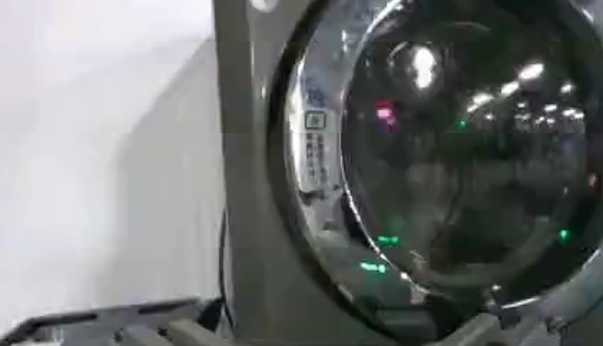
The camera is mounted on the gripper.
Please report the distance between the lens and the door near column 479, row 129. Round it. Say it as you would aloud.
Sixty-three centimetres
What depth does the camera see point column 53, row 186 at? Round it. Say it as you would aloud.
One hundred thirty-three centimetres
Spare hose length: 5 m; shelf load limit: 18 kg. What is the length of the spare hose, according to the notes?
5 m
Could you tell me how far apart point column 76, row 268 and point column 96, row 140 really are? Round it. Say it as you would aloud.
Thirty-six centimetres
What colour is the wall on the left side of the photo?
white
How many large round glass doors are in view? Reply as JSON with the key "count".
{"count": 1}
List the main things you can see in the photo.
a grey front-loading machine, a wall, a dark cable, gripper parts
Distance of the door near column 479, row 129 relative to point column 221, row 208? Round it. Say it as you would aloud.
Ninety centimetres
